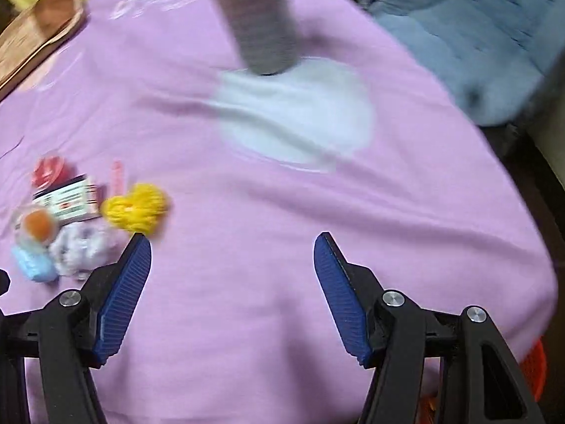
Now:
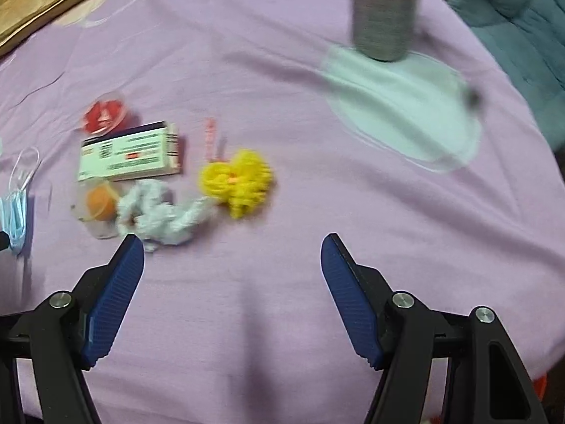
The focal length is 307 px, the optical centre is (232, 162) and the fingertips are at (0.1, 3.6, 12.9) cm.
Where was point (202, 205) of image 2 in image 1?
[106, 234]
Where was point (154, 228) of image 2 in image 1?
[76, 259]
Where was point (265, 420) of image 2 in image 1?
[172, 412]
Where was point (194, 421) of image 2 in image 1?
[120, 413]
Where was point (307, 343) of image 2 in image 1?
[203, 344]
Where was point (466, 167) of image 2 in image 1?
[352, 161]
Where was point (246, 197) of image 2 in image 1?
[138, 221]
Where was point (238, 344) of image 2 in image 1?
[146, 346]
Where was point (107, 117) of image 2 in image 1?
[49, 172]
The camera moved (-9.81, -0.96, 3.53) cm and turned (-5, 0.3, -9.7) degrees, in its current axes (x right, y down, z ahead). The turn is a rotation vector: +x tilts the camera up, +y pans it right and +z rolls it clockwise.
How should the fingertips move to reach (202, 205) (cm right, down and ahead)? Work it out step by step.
In image 1: (106, 234)
Lens distortion: too large to triangulate
Depth by eye ≈ 22.5 cm
Right of the camera = (x - centre x) × depth / focal length = (202 - 232) × 22.5 / 307 = -2.2 cm
Down from the camera = (y - centre y) × depth / focal length = (205 - 162) × 22.5 / 307 = 3.2 cm
From the fingertips = (right, down, depth) - fingertips = (-2.2, 3.2, 22.5) - (0.1, 3.6, 12.9) = (-2.3, -0.4, 9.6) cm
Is that point where the fingertips would close? no
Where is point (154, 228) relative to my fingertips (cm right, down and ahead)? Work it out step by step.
In image 1: (76, 259)
Lens distortion: too large to triangulate
Depth by eye ≈ 21.9 cm
Right of the camera ≈ -5.9 cm
Down from the camera ≈ 4.9 cm
From the fingertips = (right, down, depth) - fingertips = (-5.9, 4.9, 21.9) - (0.1, 3.6, 12.9) = (-6.0, 1.3, 9.0) cm
Is that point where the fingertips would close? no
